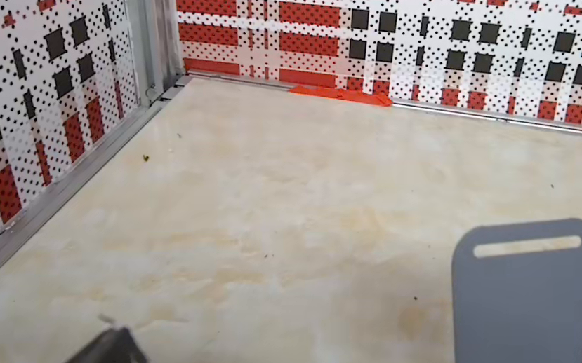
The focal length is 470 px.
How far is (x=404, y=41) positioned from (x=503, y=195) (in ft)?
0.667

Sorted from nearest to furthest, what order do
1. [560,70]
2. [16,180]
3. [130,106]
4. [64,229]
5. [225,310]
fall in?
[225,310] < [64,229] < [16,180] < [560,70] < [130,106]

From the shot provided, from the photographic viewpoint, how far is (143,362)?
0.903ft

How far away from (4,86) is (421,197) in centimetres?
32.6

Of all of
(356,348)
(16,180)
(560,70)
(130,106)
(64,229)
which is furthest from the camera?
(130,106)

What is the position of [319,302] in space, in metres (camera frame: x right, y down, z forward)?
(0.020, 0.064, 0.298)

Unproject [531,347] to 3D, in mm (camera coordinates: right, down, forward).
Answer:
(82, 52, 163)

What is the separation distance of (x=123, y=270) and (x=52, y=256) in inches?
1.86

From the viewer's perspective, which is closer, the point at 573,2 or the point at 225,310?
the point at 225,310

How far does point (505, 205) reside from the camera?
14.12 inches

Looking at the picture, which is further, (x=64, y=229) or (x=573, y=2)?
(x=573, y=2)

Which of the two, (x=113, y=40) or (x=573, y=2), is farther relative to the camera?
(x=113, y=40)

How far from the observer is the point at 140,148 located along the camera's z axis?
1.370 feet

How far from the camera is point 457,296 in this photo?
0.523 ft

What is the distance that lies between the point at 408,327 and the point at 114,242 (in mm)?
193

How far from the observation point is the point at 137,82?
1.783 feet

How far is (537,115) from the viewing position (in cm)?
50.5

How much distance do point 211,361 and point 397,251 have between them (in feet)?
0.423

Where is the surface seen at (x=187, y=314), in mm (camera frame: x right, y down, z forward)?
(-55, 66, 295)

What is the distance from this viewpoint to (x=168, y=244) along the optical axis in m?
0.336

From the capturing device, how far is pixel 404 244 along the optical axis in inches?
13.04

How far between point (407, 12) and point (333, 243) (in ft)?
0.874

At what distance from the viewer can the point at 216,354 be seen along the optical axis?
0.277 m
